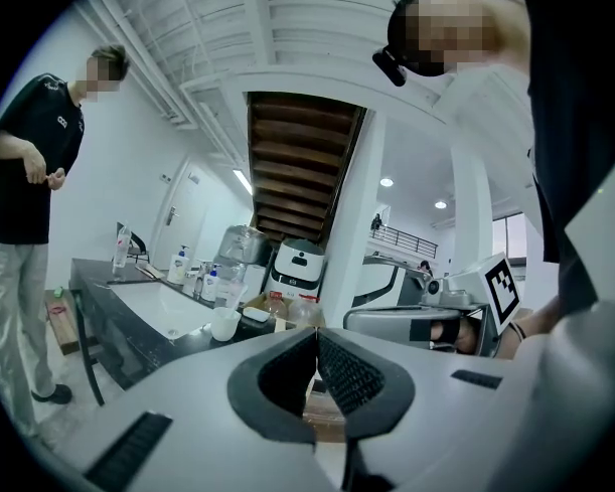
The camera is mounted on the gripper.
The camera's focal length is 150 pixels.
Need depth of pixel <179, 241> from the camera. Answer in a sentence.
I'd say 2.45m.
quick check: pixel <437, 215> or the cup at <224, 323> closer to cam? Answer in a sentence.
The cup at <224, 323> is the nearer one.
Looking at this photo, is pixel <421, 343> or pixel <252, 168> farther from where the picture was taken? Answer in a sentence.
Pixel <252, 168> is more distant.
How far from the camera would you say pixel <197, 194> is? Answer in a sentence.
That's 2.63m.
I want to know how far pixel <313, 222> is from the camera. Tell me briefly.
Looks like 2.57m.
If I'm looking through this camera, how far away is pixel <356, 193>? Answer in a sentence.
I'd estimate 1.18m.
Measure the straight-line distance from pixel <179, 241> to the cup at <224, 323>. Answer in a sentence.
That's roughly 3.07m.
